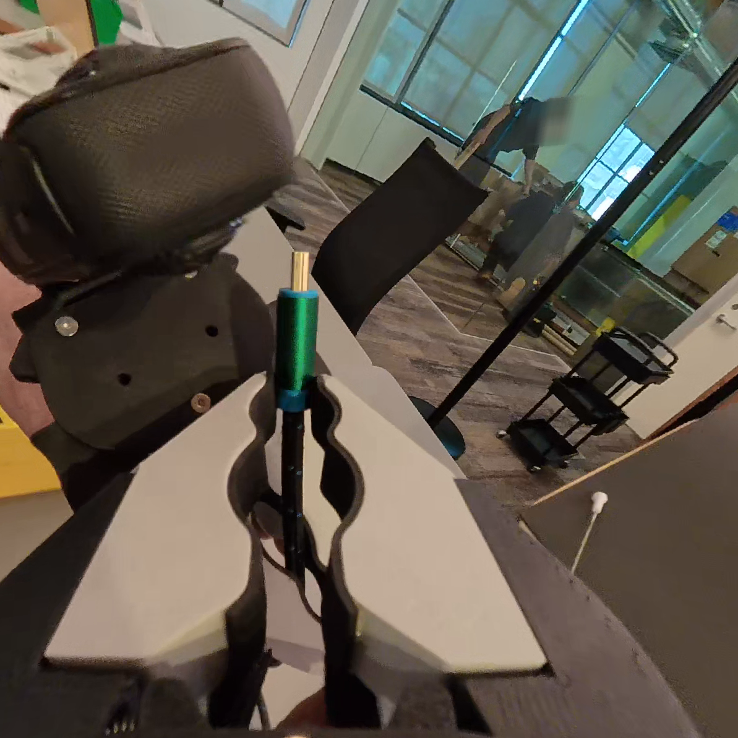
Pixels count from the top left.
Operator: What's the distance from my viewpoint to the black round board near <729, 542>?
Robot: Close to 41.4cm.
Operator: What's the distance from my viewpoint to the black chair near <395, 221>?
Robot: Close to 139.1cm.
Operator: What's the distance from my viewpoint to the point at <144, 308>?
Robot: Close to 14.3cm.
Operator: What's the distance from my viewpoint to the pole stand near <665, 157>?
Robot: Close to 173.9cm.
